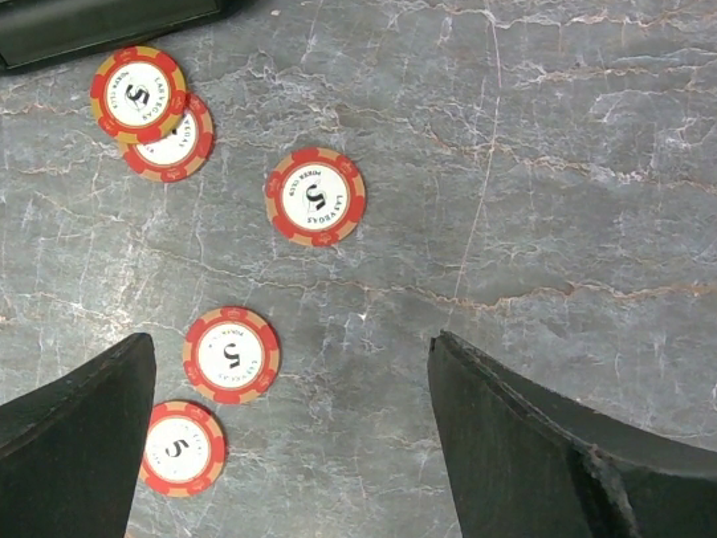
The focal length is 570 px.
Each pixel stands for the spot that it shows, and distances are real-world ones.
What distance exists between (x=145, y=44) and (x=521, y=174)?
0.162 m

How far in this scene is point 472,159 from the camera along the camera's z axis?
23.6cm

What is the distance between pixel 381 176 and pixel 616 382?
0.408ft

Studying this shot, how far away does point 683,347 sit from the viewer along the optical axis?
0.239m

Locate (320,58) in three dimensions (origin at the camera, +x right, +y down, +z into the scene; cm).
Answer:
(-1.6, -8.5, 23.4)

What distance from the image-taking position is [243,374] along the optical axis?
228mm

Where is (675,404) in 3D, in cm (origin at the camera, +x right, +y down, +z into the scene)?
(12.4, 5.4, 23.9)

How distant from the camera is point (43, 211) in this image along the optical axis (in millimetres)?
228

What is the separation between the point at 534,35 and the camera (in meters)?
0.237

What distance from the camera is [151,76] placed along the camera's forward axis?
0.225 metres

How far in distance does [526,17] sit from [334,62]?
7.8 cm

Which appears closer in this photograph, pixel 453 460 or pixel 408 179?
pixel 453 460

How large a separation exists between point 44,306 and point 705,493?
23.9 centimetres

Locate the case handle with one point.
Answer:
(96,12)

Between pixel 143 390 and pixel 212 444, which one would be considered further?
pixel 212 444

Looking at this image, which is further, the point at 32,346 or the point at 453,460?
the point at 32,346

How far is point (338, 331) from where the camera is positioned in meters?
0.233

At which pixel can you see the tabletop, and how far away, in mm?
(599,224), 238 mm

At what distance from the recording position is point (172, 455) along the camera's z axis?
0.227 meters
